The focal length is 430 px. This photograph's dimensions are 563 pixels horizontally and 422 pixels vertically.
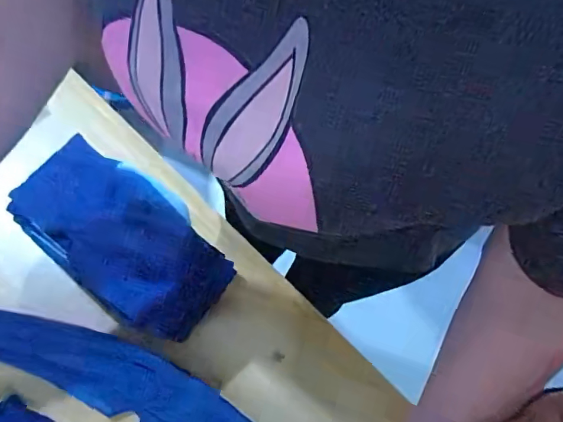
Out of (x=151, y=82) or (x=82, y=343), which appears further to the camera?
(x=82, y=343)

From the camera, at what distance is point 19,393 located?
53.2 centimetres

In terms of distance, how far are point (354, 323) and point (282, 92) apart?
50.3 centimetres

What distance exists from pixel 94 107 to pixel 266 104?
1.808 feet

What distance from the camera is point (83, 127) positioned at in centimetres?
66.9

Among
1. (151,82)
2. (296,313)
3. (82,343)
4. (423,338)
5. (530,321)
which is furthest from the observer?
(296,313)

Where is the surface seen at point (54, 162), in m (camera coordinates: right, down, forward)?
(-0.298, -0.061, 0.562)

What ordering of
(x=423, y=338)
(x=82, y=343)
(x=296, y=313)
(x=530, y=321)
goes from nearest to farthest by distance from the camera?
(x=530, y=321) < (x=82, y=343) < (x=423, y=338) < (x=296, y=313)

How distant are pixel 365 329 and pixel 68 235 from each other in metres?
0.44

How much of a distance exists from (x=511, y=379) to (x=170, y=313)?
1.337ft

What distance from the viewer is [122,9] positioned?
22.6 centimetres

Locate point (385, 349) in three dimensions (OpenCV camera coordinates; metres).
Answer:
(0.150, 0.202, 0.616)

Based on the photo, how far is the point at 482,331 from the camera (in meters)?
0.36

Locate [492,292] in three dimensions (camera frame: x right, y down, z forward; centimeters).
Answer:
(17.1, 6.9, 36.1)

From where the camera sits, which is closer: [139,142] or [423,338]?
[423,338]

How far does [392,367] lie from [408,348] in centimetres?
3.5

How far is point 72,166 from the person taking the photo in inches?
22.08

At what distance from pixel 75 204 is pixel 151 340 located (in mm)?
207

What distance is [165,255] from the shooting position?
0.58 metres

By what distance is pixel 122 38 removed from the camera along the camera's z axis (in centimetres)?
23.8

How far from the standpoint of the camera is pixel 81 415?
1.674ft

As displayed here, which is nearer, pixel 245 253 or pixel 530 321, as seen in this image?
pixel 530 321

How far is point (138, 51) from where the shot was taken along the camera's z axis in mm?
238
